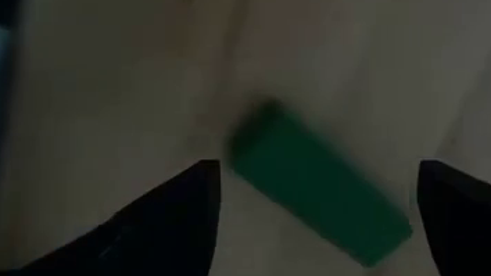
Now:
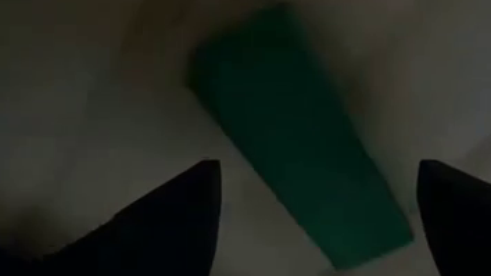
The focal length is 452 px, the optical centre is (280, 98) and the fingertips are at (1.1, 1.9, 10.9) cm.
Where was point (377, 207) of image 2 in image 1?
[383, 211]
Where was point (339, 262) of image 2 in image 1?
[367, 263]
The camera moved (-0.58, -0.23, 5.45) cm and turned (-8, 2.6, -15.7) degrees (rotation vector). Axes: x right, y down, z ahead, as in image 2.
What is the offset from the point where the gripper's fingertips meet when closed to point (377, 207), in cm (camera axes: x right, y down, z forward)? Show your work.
In image 1: (383, 211)
Lens distortion: small
With the camera's turn undone = (383, 211) rotated by (8, -2.6, 15.7) degrees = (335, 166)
Disparity in x = 335 − 377 = -42 px
Pixels from centre = 335 − 280 = 55 px
Depth = (focal length × move right − pixels from centre × move ahead) / disparity = (452 × (-0.58) − 55 × 5.45) / (-42) = (-262.16 − 299.75) / (-42) = -561.91 / (-42) = 13.4 cm
Right of the camera = (x − centre x) × depth / focal length = (377 − 280) × 13.4 / 452 = 2.9 cm
Down from the camera = (y − centre y) × depth / focal length = (207 − 98) × 13.4 / 452 = 3.2 cm
Offset = (right, down, depth) − fingertips = (2.9, 3.2, 13.4) − (1.1, 1.9, 10.9) = (1.8, 1.3, 2.5) cm
If I closed now, would that point be between the fingertips? no
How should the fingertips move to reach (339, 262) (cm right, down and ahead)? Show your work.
In image 1: (367, 263)
Lens distortion: small
With the camera's turn undone = (367, 263) rotated by (8, -2.6, 15.7) degrees = (306, 208)
Disparity in y = 208 − 262 = -54 px
Pixels from centre = 208 − 98 = 110 px
Depth = (focal length × move down − pixels from centre × move ahead) / disparity = (452 × (-0.23) − 110 × 5.45) / (-54) = (-103.96 − 599.5) / (-54) = -703.46 / (-54) = 13.0 cm
Right of the camera = (x − centre x) × depth / focal length = (339 − 280) × 13.0 / 452 = 1.7 cm
Down from the camera = (y − centre y) × depth / focal length = (262 − 98) × 13.0 / 452 = 4.7 cm
Offset = (right, down, depth) − fingertips = (1.7, 4.7, 13.0) − (1.1, 1.9, 10.9) = (0.6, 2.8, 2.1) cm
If I closed now, would that point be between the fingertips? no
